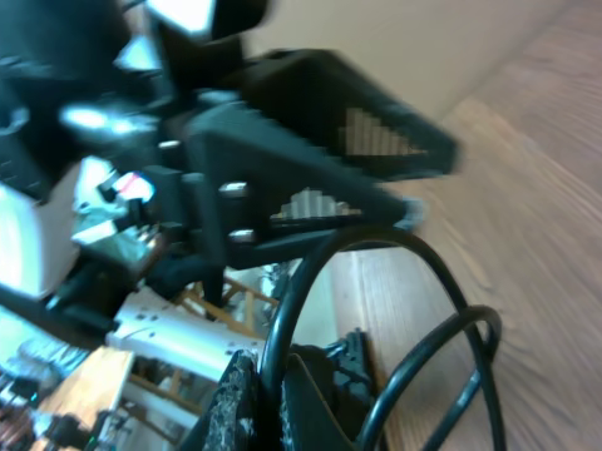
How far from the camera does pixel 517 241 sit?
55.6 cm

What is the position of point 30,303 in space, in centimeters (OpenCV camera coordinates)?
(-25.6, 7.4, 37.0)

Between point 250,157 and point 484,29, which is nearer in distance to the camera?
point 250,157

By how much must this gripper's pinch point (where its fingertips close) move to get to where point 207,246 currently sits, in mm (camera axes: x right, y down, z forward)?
(-32, -26, 67)

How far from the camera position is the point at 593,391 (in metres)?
0.392

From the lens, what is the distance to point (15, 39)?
170mm

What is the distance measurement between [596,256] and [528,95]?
0.368 meters

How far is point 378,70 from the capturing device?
851 millimetres

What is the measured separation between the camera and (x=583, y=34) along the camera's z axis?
71.0 cm

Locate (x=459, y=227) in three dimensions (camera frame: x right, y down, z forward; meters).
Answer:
(0.247, 0.003, 0.651)

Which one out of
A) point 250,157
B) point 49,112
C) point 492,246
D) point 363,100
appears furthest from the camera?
point 492,246

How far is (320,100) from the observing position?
0.604ft

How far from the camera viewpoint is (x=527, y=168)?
0.620 m

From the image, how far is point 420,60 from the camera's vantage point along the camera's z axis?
843mm

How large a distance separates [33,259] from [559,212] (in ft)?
1.944

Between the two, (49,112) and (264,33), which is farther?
(264,33)

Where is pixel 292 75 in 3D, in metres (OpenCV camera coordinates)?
(-0.004, -0.063, 0.171)

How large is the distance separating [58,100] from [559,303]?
0.512 metres

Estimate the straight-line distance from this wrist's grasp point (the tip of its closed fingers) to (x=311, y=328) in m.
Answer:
0.704

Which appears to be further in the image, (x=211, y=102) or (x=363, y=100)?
(x=363, y=100)

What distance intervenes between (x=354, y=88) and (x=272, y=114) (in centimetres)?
3.7

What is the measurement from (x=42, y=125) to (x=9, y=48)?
0.042m

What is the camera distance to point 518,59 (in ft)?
2.638

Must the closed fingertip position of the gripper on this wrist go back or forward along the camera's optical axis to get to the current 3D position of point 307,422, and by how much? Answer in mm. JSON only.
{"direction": "back", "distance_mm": 32}

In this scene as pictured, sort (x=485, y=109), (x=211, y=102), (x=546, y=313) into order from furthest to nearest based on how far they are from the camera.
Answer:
(x=485, y=109)
(x=546, y=313)
(x=211, y=102)

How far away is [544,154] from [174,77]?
0.605 metres

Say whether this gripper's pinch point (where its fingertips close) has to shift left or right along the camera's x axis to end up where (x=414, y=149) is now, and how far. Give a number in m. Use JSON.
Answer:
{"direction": "right", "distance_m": 0.053}
